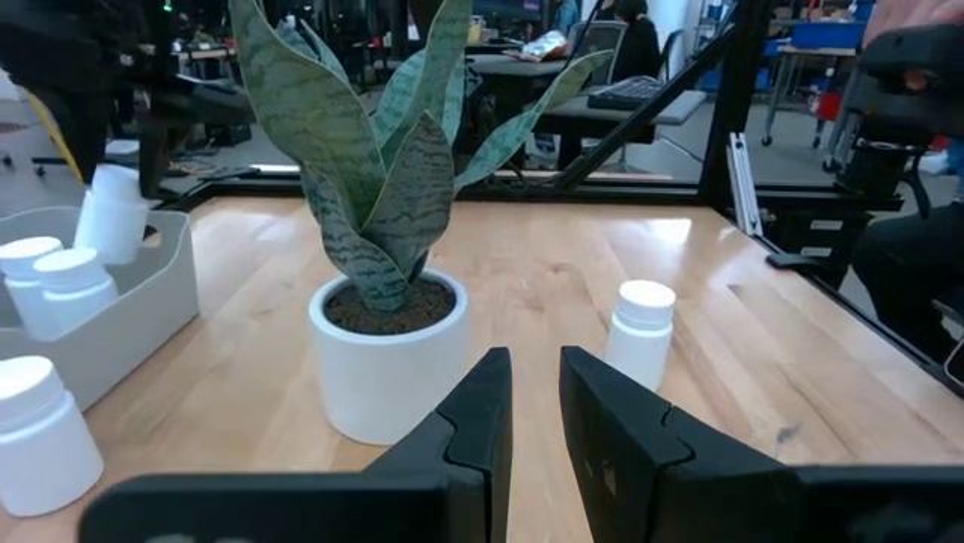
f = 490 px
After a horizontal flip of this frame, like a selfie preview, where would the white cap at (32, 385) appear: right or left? right
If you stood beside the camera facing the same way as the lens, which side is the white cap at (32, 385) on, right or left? left
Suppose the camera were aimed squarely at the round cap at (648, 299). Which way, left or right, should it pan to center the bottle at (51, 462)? left
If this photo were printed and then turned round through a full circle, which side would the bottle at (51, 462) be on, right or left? left
